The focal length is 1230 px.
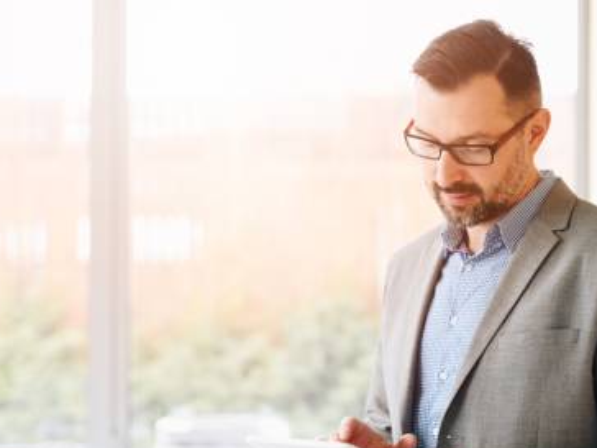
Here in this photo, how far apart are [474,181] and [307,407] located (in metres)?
1.73

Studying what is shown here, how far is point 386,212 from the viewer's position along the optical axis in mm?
3660

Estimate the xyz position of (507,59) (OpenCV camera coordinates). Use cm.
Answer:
(34, -27, 202)

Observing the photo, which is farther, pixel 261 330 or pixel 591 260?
pixel 261 330

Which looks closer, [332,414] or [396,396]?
[396,396]

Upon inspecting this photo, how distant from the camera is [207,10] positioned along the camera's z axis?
3.65m

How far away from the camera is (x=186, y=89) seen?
3.63 m

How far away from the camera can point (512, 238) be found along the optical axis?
2043mm

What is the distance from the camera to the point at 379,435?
2.07m

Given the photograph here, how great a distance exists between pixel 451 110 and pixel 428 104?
0.05 meters

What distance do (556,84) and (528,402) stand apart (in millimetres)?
1951

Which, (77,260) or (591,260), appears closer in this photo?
(591,260)

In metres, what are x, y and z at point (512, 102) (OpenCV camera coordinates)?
(0.35, -0.20, 2.02)

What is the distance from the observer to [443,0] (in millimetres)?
3637

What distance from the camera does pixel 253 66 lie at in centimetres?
365

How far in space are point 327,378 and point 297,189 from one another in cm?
57

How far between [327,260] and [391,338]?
4.62ft

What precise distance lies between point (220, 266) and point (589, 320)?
6.29ft

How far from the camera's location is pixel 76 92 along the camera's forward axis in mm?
3636

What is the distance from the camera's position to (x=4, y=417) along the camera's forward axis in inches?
142

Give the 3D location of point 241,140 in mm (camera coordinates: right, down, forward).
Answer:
(-167, -247, 3643)
